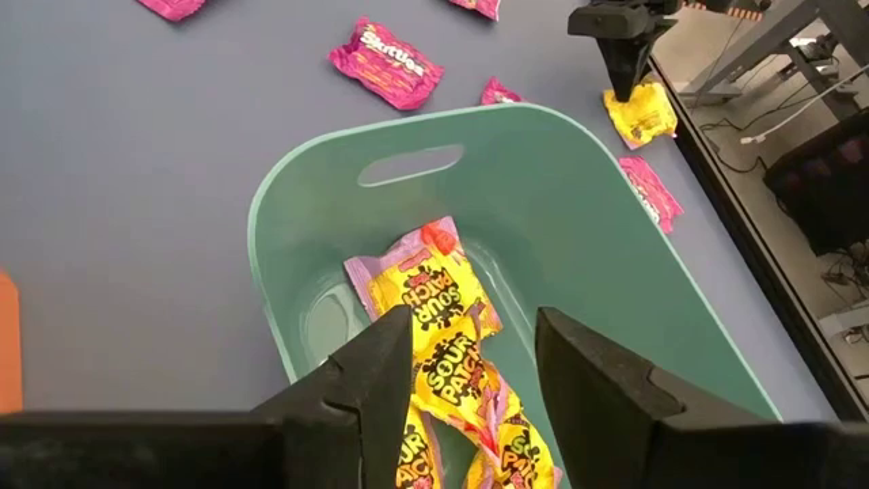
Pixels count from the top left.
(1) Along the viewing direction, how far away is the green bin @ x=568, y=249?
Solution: 27 centimeters.
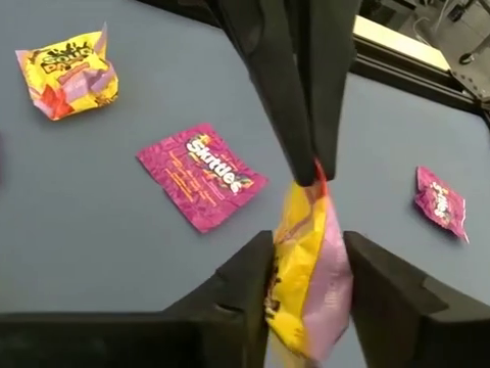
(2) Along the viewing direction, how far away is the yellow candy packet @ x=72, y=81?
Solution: 24 centimeters.
